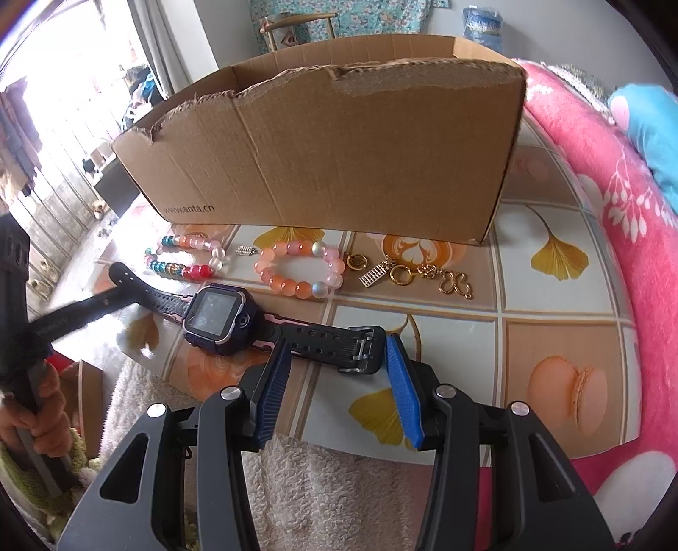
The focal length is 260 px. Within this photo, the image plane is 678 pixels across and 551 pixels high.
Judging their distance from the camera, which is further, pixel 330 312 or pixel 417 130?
pixel 330 312

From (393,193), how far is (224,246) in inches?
5.28

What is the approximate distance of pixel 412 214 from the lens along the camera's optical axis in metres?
0.15

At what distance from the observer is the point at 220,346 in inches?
5.19

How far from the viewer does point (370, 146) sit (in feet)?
0.38

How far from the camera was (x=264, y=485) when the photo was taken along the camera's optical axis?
112 millimetres

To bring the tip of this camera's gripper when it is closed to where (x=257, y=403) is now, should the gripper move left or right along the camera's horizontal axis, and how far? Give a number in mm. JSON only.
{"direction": "left", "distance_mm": 26}

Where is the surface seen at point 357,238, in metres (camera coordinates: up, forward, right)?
(0.028, 0.171, 0.014)

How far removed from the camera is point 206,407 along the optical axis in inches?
2.62

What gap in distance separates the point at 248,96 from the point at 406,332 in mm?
145

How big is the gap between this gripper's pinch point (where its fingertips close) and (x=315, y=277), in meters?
0.05

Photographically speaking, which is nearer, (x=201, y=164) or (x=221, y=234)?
(x=201, y=164)

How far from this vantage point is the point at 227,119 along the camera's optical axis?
11.3cm

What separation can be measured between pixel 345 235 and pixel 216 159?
10.1cm

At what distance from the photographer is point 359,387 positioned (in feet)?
0.39

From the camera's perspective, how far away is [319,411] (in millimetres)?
115

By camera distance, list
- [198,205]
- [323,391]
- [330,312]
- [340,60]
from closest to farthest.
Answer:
1. [323,391]
2. [330,312]
3. [198,205]
4. [340,60]

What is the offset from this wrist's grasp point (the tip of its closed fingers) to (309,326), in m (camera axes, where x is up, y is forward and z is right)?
(0.013, 0.007, -0.015)

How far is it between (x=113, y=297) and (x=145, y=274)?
56mm

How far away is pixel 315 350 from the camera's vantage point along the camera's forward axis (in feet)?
0.42

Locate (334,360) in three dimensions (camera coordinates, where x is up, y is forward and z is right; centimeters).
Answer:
(-3.9, 12.3, -0.1)

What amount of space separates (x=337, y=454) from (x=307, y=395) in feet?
0.12

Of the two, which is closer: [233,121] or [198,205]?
[233,121]

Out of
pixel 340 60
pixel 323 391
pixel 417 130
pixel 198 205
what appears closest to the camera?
pixel 417 130

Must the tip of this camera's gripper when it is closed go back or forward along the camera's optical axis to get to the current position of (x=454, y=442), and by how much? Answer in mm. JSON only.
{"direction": "back", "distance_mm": 75}

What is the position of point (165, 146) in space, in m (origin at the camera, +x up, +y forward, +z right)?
(0.095, 0.136, -0.119)

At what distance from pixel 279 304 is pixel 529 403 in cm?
15.1
